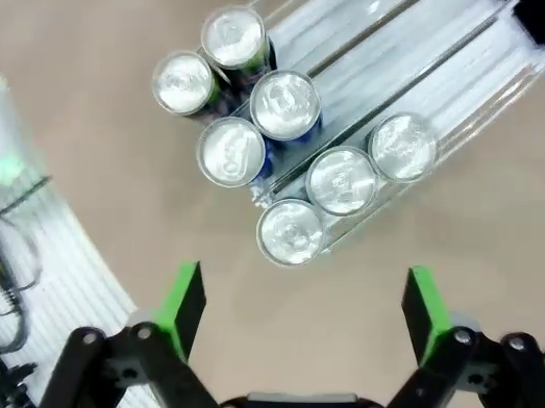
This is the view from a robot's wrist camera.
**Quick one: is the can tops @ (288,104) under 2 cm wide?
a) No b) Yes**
a) No

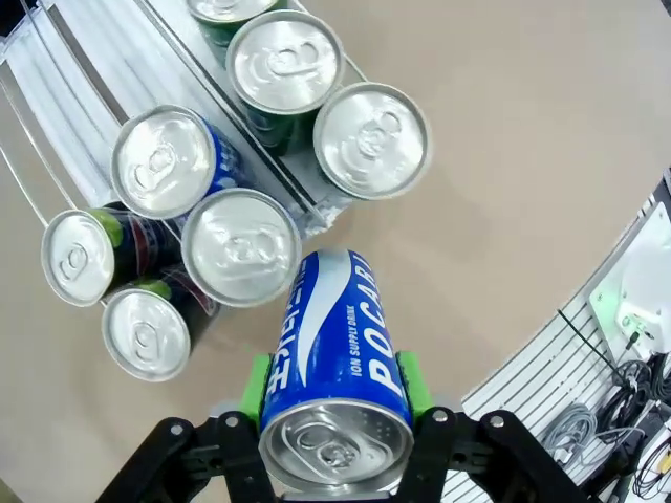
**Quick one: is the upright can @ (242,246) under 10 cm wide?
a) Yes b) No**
a) Yes

